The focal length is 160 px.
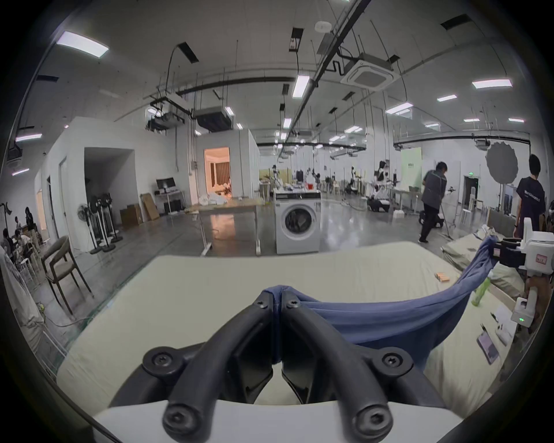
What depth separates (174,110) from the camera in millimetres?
4470

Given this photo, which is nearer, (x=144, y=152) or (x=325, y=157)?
(x=144, y=152)

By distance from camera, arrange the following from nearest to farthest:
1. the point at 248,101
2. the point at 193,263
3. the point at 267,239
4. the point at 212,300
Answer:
the point at 212,300 < the point at 193,263 < the point at 267,239 < the point at 248,101

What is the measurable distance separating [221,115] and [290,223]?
15.669 feet

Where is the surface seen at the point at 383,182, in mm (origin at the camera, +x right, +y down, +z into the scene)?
(3134, -1166, 4117)

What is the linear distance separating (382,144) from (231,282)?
24.962 ft

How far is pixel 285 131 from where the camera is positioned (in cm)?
761.4

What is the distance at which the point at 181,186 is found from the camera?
5577 millimetres

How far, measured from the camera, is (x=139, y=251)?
2219mm

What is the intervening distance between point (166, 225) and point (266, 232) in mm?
2803

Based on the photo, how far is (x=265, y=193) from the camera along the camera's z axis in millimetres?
6987

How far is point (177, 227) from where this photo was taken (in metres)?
3.572

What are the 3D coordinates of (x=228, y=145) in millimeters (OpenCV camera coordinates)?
(-2004, -3139, 6023)

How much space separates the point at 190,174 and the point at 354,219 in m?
5.920

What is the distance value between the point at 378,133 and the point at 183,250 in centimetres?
781.5

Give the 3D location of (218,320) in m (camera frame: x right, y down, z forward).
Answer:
(-0.217, 0.364, 0.507)

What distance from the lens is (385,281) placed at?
2.157ft

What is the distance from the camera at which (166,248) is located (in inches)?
93.45

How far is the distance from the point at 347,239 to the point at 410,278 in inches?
79.86

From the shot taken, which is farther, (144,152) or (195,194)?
(195,194)

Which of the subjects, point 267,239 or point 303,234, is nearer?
point 303,234

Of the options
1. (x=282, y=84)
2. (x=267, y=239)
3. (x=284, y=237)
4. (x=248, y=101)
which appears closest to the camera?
(x=284, y=237)

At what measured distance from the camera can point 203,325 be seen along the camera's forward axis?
1.555 feet
